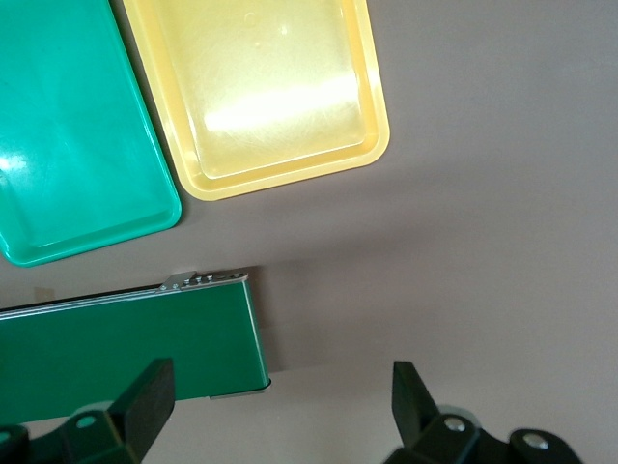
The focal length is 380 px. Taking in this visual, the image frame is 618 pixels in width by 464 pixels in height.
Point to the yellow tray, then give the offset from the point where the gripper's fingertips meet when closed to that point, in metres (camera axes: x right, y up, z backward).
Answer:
(261, 88), offset (-0.052, 0.240, -0.298)

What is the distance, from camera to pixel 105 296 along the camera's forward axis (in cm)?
48.1

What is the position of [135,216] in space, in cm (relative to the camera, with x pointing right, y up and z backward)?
(-23.6, 2.4, -50.0)

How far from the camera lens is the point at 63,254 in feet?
1.615

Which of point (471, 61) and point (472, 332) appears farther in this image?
point (472, 332)

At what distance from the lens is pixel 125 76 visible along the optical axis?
0.456 meters

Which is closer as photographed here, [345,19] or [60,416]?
[345,19]

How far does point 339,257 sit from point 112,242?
30.1 centimetres

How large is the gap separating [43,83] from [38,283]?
0.891 ft

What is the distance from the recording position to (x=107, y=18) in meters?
0.429

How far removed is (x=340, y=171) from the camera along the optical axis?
0.485 m

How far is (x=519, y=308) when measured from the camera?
20.92 inches

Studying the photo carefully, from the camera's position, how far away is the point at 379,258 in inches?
20.23

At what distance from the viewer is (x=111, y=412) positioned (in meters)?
0.115

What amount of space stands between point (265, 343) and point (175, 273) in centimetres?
16.4

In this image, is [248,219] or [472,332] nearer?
[248,219]

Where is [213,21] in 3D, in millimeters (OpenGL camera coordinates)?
(-117, 253, -443)

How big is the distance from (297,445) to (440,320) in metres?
0.301
